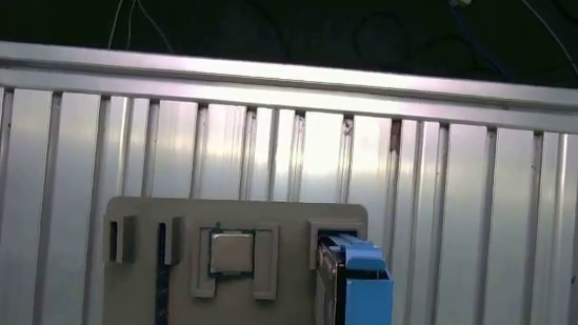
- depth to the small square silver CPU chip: 32 centimeters
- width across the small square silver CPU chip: 3 centimeters
